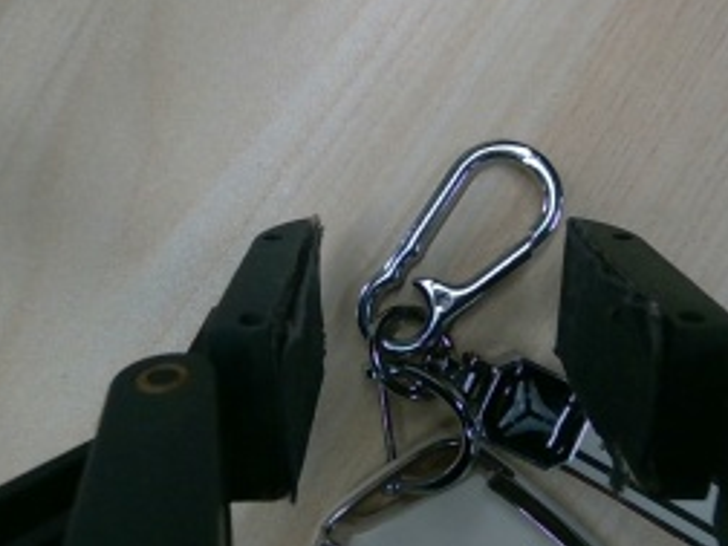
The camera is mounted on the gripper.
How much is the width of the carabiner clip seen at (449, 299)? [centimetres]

1.9 centimetres

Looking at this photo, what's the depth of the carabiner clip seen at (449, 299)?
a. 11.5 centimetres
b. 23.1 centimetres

a

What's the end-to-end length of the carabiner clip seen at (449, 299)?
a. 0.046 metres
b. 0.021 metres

a

